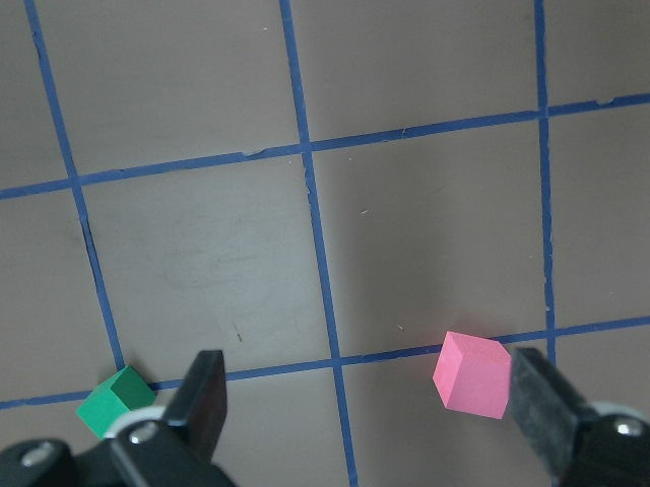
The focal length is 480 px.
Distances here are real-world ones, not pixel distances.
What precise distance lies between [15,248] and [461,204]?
18.23 inches

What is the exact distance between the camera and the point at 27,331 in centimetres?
51.2

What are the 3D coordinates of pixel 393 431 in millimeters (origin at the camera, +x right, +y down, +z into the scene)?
(69, 217, 543)

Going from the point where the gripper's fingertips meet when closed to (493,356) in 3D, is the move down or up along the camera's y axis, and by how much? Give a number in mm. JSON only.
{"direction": "down", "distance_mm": 76}

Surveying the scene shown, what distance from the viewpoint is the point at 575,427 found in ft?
0.348

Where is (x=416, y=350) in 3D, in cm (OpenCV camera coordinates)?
(9.2, 11.9, 52.1)

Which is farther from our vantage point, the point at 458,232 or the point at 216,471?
the point at 458,232

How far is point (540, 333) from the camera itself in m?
0.518

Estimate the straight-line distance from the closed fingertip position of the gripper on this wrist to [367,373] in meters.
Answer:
0.384

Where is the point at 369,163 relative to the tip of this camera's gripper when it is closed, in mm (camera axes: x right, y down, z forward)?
(24, -117, 317)

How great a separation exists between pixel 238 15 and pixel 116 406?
1.315 ft

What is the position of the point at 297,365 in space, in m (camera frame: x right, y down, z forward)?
(-0.040, 0.137, 0.524)

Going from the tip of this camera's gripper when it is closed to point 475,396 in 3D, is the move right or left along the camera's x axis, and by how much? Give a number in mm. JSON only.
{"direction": "right", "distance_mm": 128}

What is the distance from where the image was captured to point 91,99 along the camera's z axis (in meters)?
0.460

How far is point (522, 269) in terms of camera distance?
1.647 feet

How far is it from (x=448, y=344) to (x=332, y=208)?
0.189 m

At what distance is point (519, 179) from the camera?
18.93 inches

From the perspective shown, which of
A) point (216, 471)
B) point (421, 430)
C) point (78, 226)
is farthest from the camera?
point (421, 430)

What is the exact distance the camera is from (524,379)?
0.132 metres

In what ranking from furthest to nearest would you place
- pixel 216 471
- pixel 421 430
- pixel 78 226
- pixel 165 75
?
1. pixel 421 430
2. pixel 78 226
3. pixel 165 75
4. pixel 216 471

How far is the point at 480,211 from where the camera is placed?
0.488m

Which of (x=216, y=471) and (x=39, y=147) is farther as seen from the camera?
(x=39, y=147)

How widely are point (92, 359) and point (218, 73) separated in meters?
0.335

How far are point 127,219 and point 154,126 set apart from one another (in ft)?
0.327

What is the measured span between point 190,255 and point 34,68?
23.1 centimetres

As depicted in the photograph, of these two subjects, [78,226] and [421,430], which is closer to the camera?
[78,226]

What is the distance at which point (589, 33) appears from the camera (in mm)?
451
